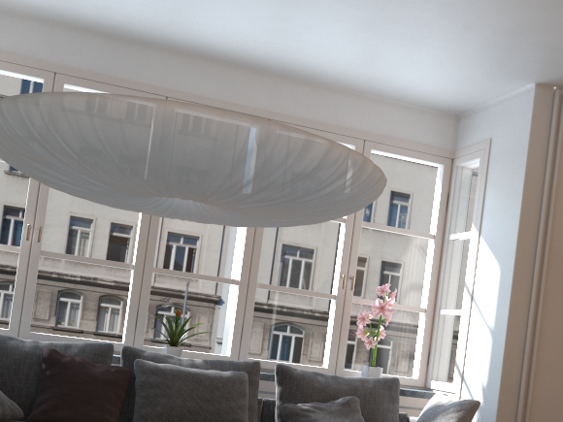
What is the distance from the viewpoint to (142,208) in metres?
3.33

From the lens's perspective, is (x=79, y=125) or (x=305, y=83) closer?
(x=79, y=125)

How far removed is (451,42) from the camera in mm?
4900

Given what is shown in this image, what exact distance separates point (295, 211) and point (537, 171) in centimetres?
274

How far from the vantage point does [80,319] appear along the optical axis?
5861cm

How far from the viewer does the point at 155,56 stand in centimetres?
563

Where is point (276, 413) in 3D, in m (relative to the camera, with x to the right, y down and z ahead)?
(-0.03, 1.18, 4.93)

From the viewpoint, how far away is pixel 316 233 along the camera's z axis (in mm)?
56339

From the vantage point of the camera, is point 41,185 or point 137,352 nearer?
point 137,352

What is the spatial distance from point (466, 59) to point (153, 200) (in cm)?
258

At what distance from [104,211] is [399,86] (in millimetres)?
55741

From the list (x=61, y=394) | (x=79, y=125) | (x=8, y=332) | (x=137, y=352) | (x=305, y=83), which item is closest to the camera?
(x=79, y=125)

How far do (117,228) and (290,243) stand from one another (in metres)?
12.3

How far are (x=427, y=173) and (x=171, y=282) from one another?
61.5ft

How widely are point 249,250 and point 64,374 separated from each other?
1.63m

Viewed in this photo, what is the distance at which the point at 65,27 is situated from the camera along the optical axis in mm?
5481

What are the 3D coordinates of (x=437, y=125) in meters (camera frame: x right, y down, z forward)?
(1.11, -0.60, 6.20)

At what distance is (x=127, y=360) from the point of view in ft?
15.7

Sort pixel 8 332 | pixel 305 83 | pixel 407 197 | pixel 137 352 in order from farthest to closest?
pixel 407 197 > pixel 305 83 > pixel 8 332 > pixel 137 352

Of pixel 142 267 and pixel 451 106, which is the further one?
pixel 451 106

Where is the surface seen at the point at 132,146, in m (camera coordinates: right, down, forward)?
(-0.44, -0.19, 2.59)

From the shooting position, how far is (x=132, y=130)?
2540mm

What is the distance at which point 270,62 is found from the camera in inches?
223
